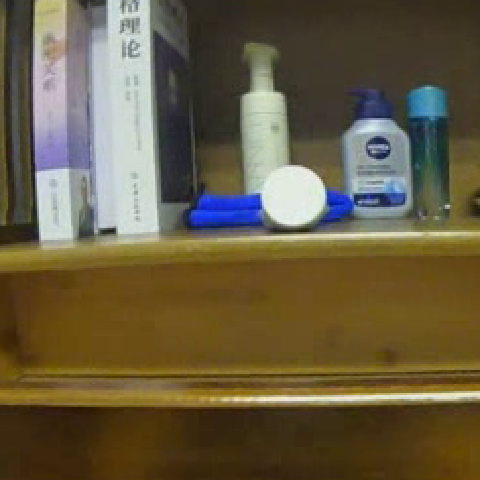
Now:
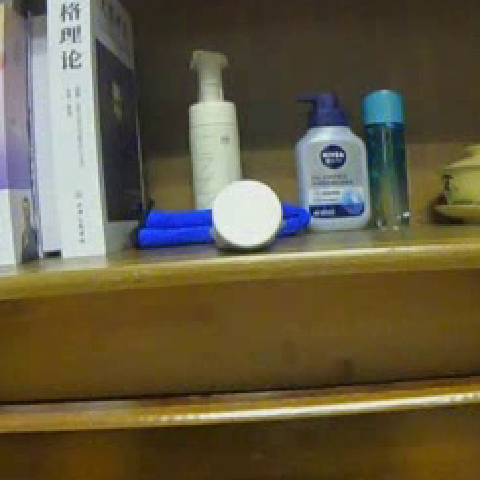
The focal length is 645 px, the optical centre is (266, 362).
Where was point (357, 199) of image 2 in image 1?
[399, 189]
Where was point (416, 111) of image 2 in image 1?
[459, 106]
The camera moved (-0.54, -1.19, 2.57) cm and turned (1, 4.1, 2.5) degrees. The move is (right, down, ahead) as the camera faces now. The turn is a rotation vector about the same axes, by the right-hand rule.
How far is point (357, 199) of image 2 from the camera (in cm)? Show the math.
Match in image 1: (399, 189)
Lens distortion: too large to triangulate
Depth ≈ 52.3 cm
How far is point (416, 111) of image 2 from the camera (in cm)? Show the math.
Match in image 1: (459, 106)
Lens distortion: too large to triangulate
Depth ≈ 60.0 cm
